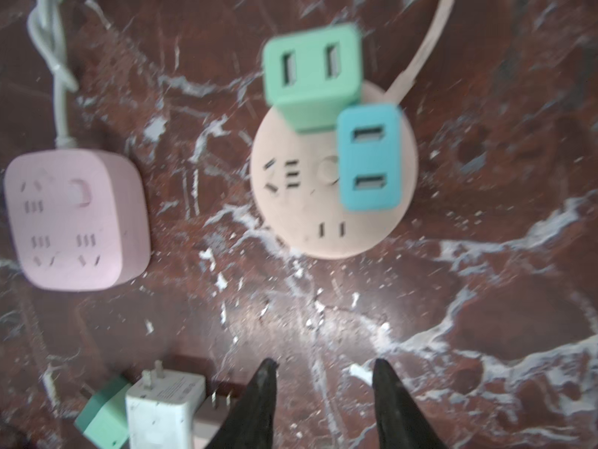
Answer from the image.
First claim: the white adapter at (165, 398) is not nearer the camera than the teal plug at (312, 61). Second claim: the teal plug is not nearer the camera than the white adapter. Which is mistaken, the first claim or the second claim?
The second claim.

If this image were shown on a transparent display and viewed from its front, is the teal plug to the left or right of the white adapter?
Right.

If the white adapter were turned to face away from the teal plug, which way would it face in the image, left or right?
Left.

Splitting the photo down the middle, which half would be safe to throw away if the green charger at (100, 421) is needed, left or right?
Right.

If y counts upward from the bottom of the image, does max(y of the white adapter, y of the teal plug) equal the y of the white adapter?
No.

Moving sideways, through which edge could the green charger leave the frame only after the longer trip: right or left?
Right.

